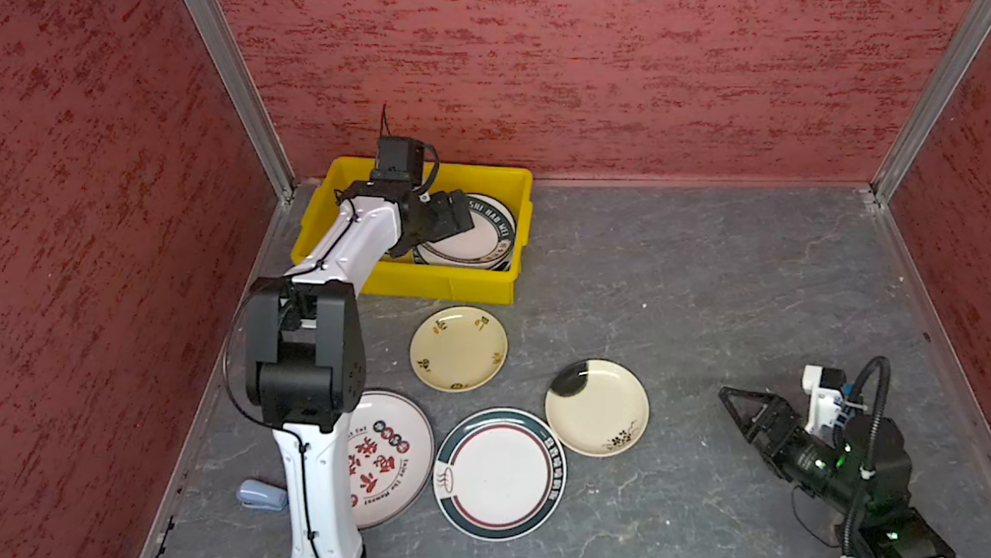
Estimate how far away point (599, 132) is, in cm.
118.3
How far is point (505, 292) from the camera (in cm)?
103.1
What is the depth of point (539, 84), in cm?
110.2
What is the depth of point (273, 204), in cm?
127.8
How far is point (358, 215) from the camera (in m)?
0.700
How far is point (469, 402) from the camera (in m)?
0.949
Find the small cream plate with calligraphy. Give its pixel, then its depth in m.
(457, 348), 0.994 m
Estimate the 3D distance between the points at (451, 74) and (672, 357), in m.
0.606
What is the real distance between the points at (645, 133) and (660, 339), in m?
0.399
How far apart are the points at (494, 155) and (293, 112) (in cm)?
37.7
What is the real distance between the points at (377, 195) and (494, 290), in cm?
33.8
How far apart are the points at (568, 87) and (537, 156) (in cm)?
17.7
